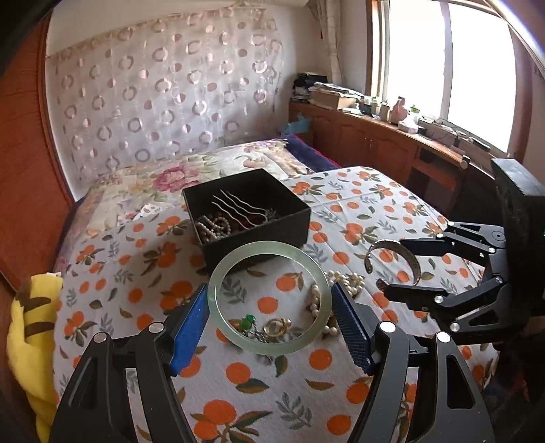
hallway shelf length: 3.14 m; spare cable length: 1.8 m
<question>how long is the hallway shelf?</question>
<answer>the hallway shelf is 3.14 m long.</answer>
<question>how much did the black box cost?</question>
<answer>can't tell from a photo</answer>
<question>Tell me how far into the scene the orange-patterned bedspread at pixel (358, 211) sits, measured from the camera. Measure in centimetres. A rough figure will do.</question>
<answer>33 cm.</answer>
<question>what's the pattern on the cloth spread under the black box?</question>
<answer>orange flowers or dots with leafy sprigs</answer>
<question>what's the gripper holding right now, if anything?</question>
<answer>it looks like it's holding a big round ring with a clear center.</answer>
